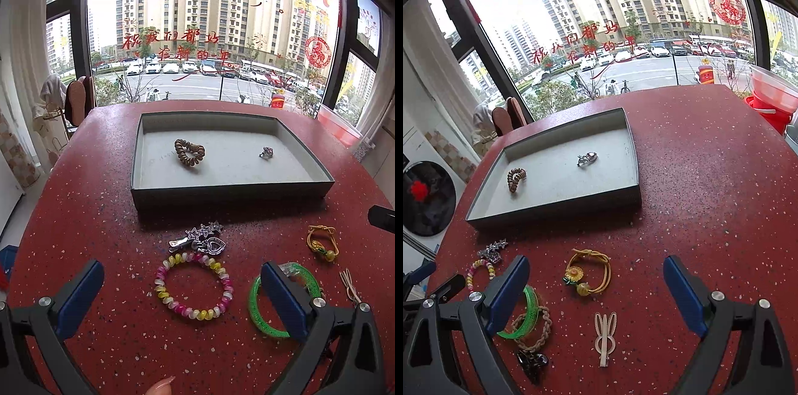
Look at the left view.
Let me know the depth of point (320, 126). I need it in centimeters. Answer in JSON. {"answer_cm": 51.4}
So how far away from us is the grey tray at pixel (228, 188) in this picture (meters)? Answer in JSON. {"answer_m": 0.201}
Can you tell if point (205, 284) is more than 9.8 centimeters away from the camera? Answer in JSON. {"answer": true}
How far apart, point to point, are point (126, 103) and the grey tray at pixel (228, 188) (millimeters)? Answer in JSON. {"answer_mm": 416}
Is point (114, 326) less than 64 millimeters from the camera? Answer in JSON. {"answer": false}
